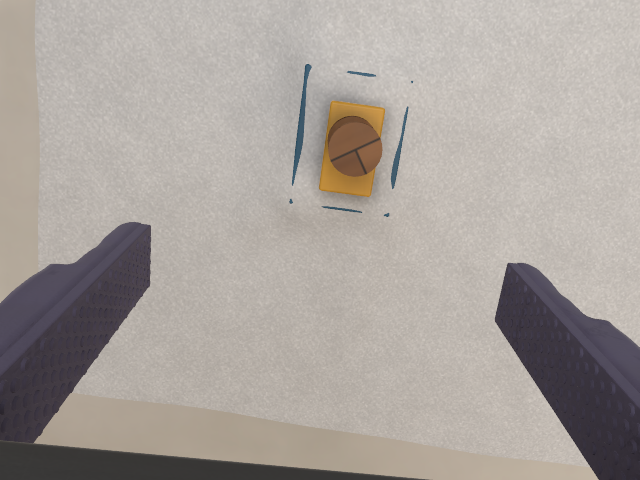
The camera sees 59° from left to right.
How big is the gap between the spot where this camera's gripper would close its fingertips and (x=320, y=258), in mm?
236

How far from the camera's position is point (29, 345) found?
11.8 cm

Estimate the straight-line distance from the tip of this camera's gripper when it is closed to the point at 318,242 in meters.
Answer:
0.230

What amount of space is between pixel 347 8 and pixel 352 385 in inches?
11.77

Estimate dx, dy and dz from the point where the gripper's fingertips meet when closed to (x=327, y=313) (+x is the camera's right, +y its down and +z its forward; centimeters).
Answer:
(0.3, 4.8, 25.4)

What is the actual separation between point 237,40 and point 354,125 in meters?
0.128

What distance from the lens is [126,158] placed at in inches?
16.70

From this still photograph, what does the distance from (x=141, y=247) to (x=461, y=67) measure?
28.7 cm

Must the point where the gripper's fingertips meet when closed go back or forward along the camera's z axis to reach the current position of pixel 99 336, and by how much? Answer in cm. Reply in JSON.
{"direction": "back", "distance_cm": 4.8}

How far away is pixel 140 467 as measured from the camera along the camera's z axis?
0.238 ft

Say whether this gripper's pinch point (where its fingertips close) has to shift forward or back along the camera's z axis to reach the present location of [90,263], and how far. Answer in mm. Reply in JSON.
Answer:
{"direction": "back", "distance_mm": 48}

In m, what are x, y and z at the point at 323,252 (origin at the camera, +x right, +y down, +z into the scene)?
(0.003, 0.010, 0.441)

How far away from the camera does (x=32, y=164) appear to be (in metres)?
0.426

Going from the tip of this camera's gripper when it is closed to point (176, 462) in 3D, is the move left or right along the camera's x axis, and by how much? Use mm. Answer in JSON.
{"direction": "left", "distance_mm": 22}

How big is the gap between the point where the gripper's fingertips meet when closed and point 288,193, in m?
0.212

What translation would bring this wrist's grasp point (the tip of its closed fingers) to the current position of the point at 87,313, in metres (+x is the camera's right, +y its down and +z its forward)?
(-0.063, 0.007, -0.060)

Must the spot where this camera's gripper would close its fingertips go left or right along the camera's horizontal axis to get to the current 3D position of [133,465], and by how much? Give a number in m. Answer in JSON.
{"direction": "left", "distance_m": 0.027}

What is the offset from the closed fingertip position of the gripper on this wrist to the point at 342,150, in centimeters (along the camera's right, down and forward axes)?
(1.1, -6.5, 12.5)

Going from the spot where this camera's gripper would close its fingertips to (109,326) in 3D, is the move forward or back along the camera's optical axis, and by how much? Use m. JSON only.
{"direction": "back", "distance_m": 0.043}

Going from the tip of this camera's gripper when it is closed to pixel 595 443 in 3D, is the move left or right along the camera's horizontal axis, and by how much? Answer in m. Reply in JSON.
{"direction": "right", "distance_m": 0.064}
